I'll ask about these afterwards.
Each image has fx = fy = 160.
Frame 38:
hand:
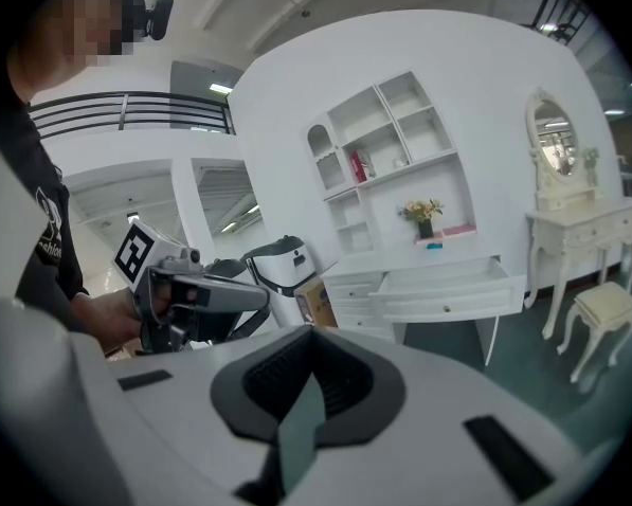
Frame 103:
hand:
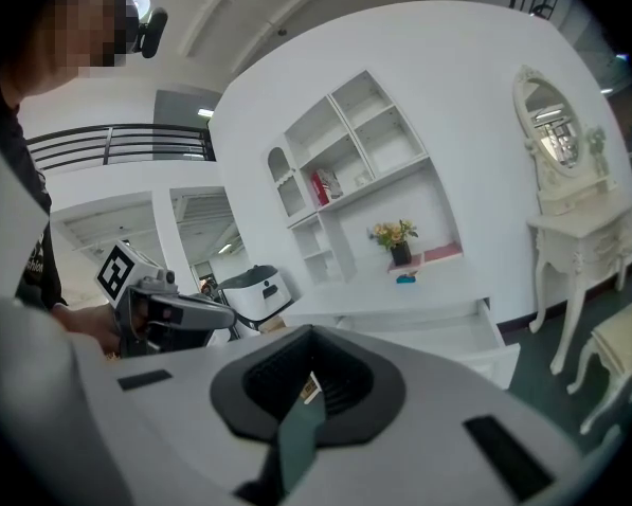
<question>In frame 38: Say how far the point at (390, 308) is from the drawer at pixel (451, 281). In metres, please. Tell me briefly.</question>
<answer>My estimate is 0.382 m.</answer>
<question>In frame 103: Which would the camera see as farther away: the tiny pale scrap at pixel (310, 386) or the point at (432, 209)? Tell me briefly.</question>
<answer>The tiny pale scrap at pixel (310, 386) is further away.</answer>
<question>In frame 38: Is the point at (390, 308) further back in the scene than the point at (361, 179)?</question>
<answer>no</answer>
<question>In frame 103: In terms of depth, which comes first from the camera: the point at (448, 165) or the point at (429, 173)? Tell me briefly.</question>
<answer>The point at (448, 165), it seems.</answer>
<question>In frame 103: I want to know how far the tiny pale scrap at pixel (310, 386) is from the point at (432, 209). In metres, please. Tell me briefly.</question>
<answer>That's roughly 1.578 m.</answer>
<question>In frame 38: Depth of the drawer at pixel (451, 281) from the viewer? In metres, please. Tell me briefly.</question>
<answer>Roughly 0.647 m from the viewpoint.</answer>
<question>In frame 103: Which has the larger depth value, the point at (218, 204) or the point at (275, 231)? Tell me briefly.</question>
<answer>The point at (218, 204), it's more distant.</answer>
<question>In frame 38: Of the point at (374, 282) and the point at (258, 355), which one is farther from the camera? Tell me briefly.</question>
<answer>The point at (374, 282).</answer>
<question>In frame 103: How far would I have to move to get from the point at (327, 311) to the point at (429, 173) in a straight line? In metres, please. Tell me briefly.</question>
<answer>About 0.973 m apart.</answer>
